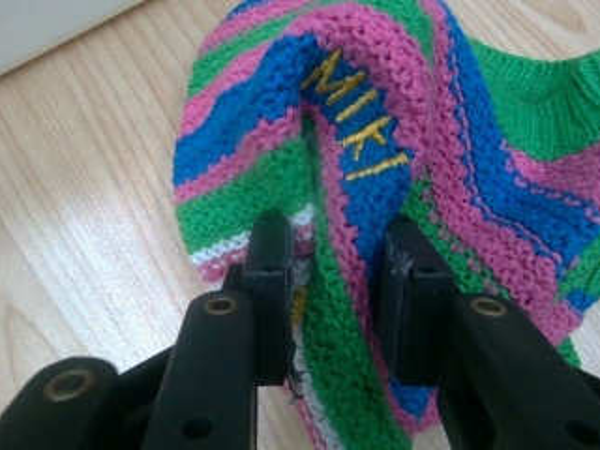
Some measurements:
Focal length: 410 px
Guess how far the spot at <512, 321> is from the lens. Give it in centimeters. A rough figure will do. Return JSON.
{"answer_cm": 7}
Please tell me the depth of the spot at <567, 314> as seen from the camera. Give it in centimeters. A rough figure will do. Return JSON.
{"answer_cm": 11}
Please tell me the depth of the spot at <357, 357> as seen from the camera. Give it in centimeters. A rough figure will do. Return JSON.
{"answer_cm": 9}
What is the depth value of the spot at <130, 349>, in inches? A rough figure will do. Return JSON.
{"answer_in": 5}
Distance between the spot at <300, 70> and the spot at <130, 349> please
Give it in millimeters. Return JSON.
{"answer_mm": 98}
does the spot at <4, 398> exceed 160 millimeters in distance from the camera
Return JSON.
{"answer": false}
